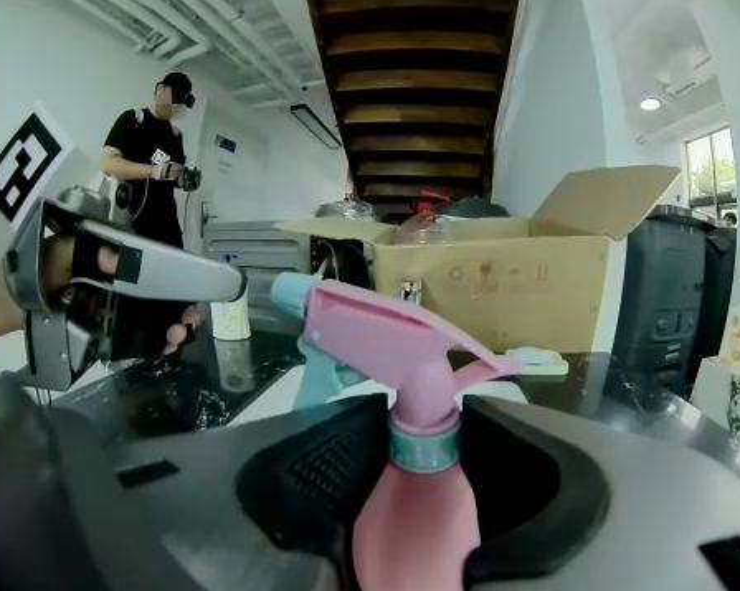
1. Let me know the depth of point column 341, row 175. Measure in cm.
Estimated at 324.7 centimetres.
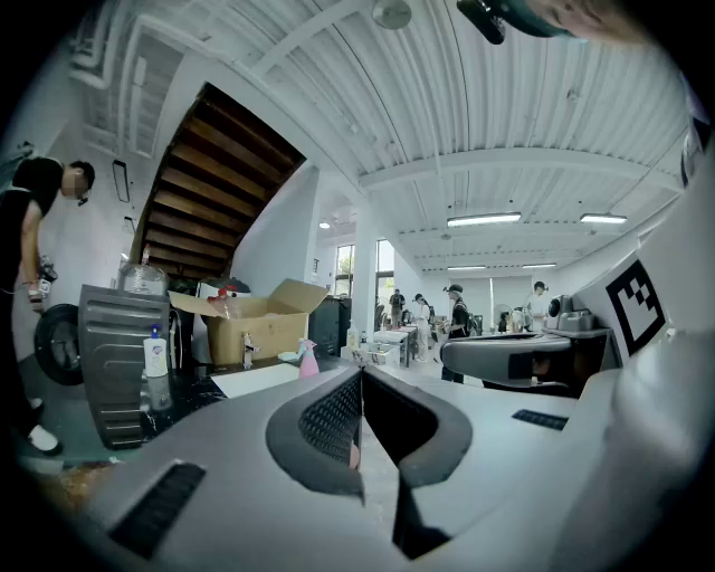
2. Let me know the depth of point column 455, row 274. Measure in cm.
Estimated at 475.5 centimetres.
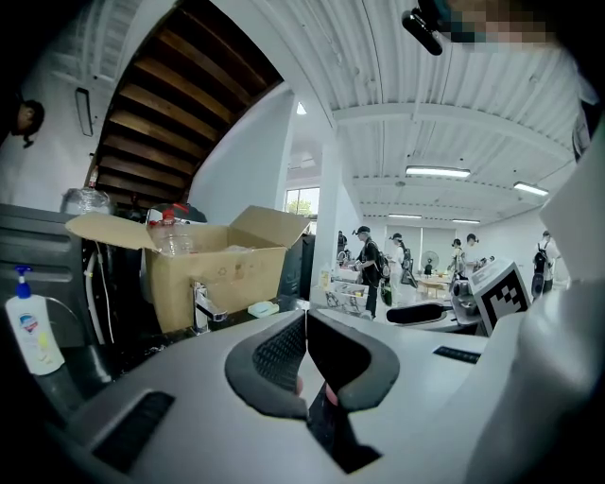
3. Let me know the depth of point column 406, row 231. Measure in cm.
Estimated at 465.5 centimetres.
